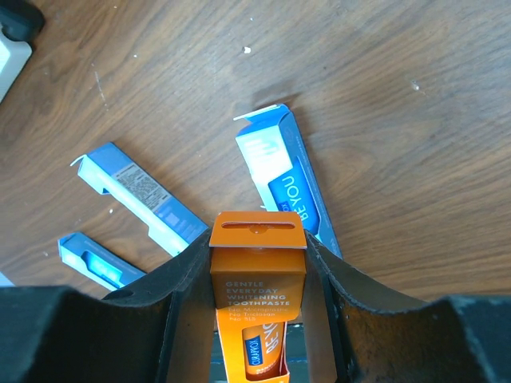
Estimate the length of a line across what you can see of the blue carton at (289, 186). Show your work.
True size ≈ 4.7 cm
Endpoints: (261, 197), (314, 178)
Size in pixels = √((314 − 261)² + (197 − 178)²) = 56 px
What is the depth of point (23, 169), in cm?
41.7
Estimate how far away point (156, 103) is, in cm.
28.5
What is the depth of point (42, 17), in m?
0.28
